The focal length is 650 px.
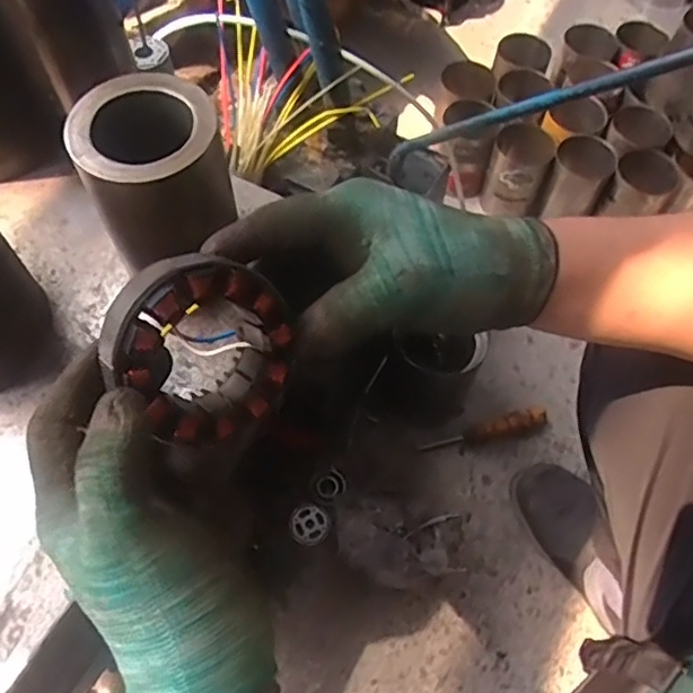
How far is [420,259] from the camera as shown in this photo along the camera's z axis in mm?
296

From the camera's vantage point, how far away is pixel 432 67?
1.306 m

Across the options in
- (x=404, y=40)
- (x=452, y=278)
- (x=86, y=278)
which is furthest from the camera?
(x=404, y=40)

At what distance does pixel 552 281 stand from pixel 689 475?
0.201m

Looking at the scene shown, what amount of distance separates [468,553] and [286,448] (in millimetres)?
268

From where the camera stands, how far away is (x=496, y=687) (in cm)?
75.7

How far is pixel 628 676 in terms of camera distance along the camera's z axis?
1.335 feet

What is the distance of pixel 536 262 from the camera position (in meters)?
0.318

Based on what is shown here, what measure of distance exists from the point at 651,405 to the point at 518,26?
1.137 metres

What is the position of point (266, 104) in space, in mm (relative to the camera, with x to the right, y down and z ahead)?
(-79, -241, 649)

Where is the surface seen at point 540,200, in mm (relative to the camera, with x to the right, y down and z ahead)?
(303, -229, 1021)

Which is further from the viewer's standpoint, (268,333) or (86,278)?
(86,278)

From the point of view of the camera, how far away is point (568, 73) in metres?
1.116

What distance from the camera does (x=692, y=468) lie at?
426 mm

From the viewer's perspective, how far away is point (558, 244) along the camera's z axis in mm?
323

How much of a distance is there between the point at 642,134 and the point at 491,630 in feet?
2.616

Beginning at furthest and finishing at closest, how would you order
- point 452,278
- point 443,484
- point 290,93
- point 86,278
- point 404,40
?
point 404,40, point 443,484, point 290,93, point 86,278, point 452,278

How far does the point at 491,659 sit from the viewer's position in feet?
2.529

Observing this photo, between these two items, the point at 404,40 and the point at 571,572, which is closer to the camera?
the point at 571,572

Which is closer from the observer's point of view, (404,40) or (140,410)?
(140,410)

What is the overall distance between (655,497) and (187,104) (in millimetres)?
399

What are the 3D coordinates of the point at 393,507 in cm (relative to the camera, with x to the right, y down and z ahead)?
(6.0, 20.4, 82.9)

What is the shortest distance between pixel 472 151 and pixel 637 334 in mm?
730
